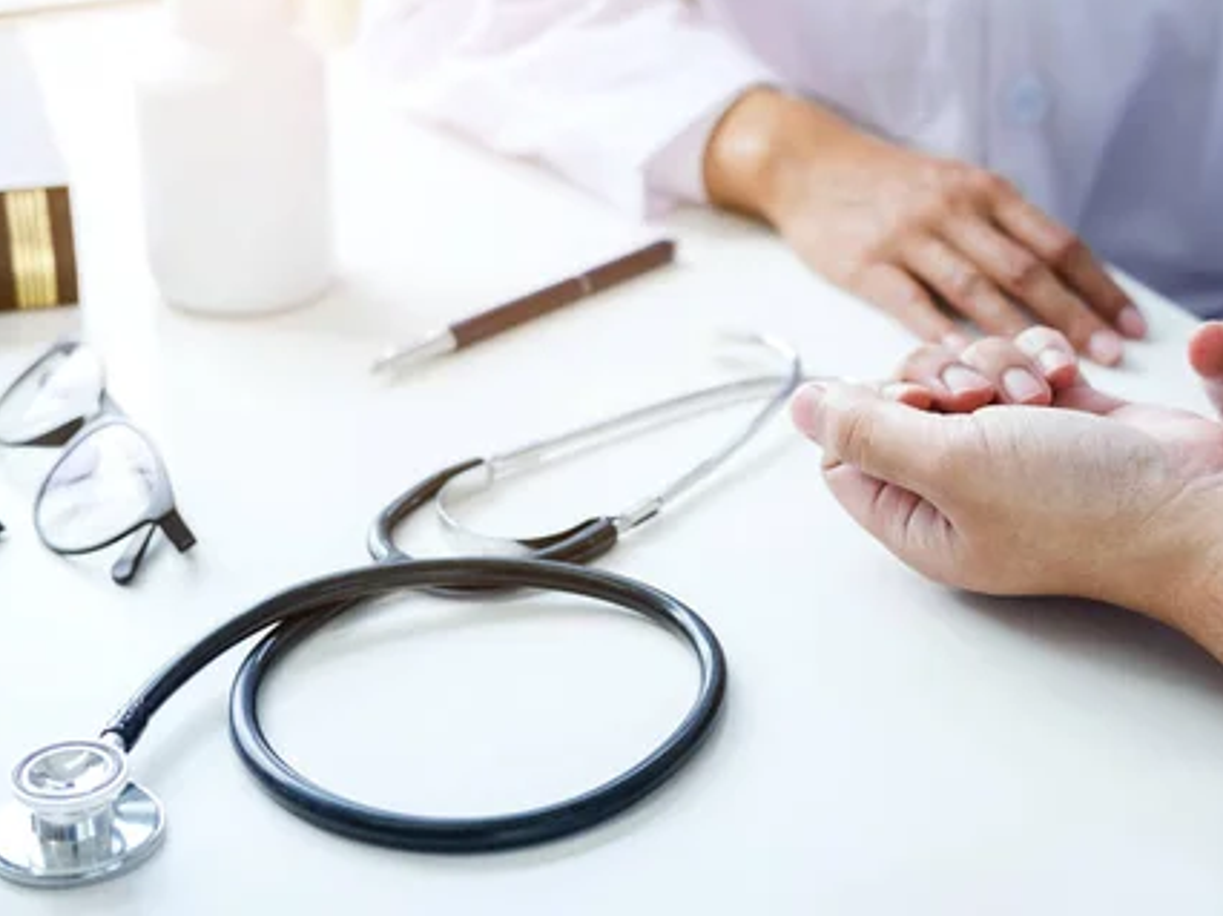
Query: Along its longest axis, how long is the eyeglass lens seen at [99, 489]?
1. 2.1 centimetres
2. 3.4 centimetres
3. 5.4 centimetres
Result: 3
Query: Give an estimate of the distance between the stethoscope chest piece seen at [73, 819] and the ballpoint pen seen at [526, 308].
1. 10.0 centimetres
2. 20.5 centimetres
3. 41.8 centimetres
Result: 3
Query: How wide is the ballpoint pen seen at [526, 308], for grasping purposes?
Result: 1.0 centimetres
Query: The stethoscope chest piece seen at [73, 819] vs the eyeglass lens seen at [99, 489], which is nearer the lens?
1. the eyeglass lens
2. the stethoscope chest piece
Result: 2
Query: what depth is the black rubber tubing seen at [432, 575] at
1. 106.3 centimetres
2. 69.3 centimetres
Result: 1
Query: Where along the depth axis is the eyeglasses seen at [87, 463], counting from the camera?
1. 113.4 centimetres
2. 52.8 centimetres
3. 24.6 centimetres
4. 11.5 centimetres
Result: 1
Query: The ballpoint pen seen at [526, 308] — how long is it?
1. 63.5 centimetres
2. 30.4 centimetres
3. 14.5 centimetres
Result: 3
